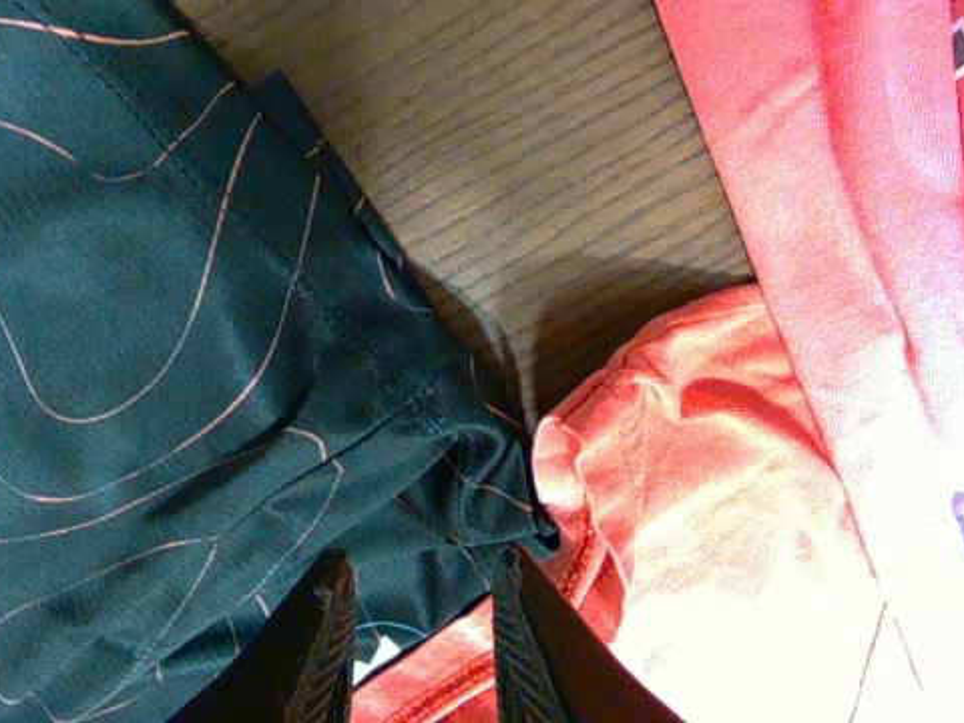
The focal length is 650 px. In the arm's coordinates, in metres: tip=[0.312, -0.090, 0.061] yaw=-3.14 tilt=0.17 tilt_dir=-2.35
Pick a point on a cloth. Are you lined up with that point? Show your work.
Cloth: pixel (137, 392)
Where the gripper would land: (390, 432)
Offset right in the picture ≈ -0.058 m
Offset up in the picture ≈ 0.008 m
Picture right, in the arm's axes = (cos(yaw), sin(yaw)) = (cos(-3.14), sin(-3.14)) = (-1.000, -0.002)
Picture up, in the arm's axes = (-sin(yaw), cos(yaw)) = (0.002, -1.000)
Move = offset right × picture right + offset up × picture up = -0.058 × (-1.000, -0.002) + 0.008 × (0.002, -1.000) = (0.058, -0.008) m
Target = tip + move = (0.312, -0.090) + (0.058, -0.008) = (0.370, -0.098) m
Length of the move = √(0.058² + (-0.008)²) = 0.059 m
Lined up (within 0.02 m)? 0.059 ≥ 0.02, so no
